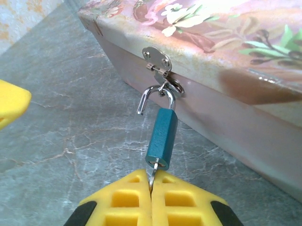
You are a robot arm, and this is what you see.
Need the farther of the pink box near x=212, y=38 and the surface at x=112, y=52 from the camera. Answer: My answer is the surface at x=112, y=52.
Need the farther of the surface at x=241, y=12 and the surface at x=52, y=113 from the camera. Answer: My answer is the surface at x=52, y=113.
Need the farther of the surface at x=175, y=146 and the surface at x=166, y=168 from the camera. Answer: My answer is the surface at x=175, y=146.
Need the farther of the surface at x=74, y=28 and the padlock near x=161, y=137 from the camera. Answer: My answer is the surface at x=74, y=28.
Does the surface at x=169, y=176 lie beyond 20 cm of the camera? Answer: No.
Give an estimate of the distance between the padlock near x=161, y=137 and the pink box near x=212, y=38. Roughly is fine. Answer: Around 5 cm.
